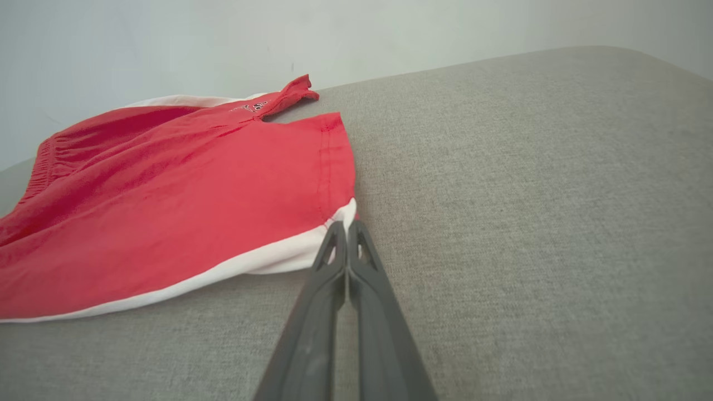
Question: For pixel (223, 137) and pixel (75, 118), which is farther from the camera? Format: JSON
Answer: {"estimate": "pixel (75, 118)"}

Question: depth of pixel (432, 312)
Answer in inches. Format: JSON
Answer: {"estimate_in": 4.8}

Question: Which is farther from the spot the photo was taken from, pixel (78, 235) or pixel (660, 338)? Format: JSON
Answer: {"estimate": "pixel (78, 235)"}

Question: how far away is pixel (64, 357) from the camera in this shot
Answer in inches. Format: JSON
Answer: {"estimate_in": 5.5}

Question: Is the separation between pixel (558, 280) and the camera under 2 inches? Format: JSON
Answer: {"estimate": false}

